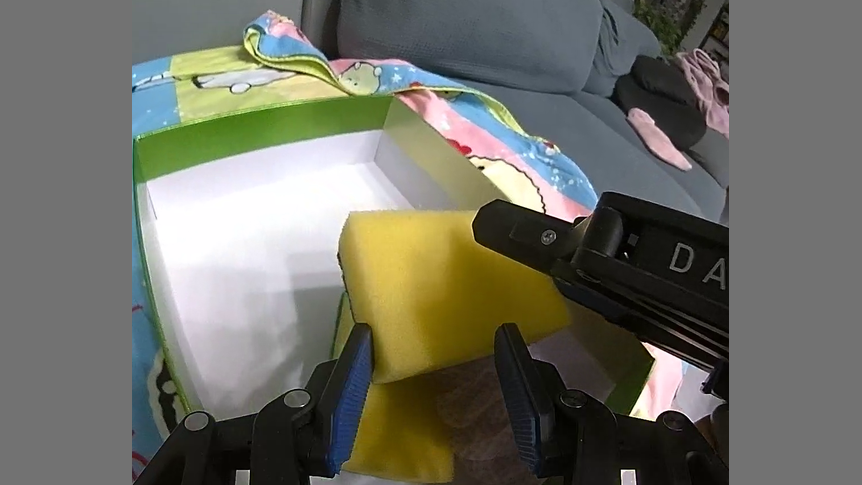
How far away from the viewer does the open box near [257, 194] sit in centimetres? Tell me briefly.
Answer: About 24.1 cm from the camera.
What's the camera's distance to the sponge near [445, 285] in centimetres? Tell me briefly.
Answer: The camera is 13.1 cm from the sponge near [445, 285].
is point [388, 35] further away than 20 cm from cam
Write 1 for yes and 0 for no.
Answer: 1
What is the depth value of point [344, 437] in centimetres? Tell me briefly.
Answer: I'd estimate 7.4 cm.
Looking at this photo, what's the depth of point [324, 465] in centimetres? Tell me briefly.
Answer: Point [324, 465] sits about 6.1 cm away.
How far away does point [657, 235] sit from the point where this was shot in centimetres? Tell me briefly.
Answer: I'd say 6.1 cm.
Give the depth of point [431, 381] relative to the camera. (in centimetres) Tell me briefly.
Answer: Depth: 14.6 cm.
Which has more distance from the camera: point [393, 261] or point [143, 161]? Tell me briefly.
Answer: The farther one is point [143, 161].
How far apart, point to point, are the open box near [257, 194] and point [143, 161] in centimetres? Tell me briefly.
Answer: Roughly 9.7 cm in a straight line.
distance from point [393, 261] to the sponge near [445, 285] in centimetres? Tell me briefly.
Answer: ~2.2 cm
